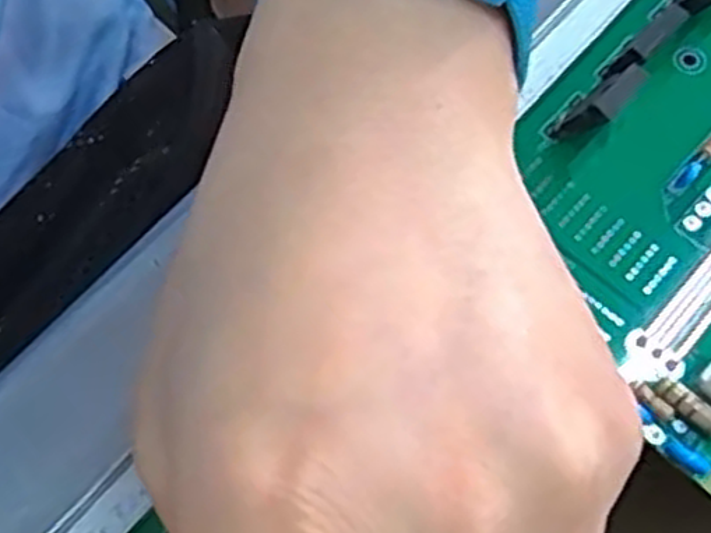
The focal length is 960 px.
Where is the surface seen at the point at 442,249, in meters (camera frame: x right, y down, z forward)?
(0.013, -0.003, 0.142)

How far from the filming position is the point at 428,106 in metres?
0.154

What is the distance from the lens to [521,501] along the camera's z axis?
125 millimetres

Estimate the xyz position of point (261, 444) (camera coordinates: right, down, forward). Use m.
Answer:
(-0.012, 0.022, 0.122)

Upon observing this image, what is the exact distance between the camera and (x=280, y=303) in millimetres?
133

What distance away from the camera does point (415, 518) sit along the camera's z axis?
0.120 meters

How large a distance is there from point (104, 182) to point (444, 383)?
24.1 centimetres

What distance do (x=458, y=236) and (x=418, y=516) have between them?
43 mm

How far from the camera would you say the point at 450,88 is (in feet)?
0.519

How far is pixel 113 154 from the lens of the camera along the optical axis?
1.131ft

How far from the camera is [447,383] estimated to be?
0.129m

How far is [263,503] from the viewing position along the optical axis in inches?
4.64

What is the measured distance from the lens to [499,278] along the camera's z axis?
0.143 m

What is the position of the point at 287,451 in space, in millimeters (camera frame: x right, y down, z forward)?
(-9, 23, 121)
